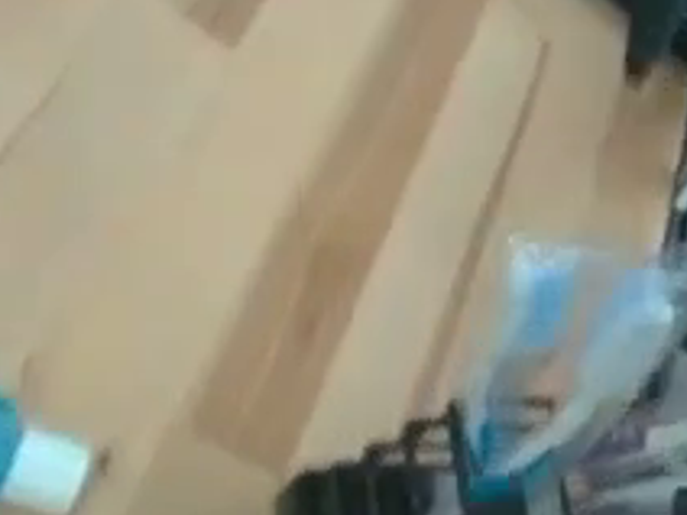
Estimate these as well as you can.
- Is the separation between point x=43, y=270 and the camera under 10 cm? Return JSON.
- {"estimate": false}
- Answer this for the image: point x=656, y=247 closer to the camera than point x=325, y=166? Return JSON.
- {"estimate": false}
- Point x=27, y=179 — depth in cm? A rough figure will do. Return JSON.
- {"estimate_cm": 37}
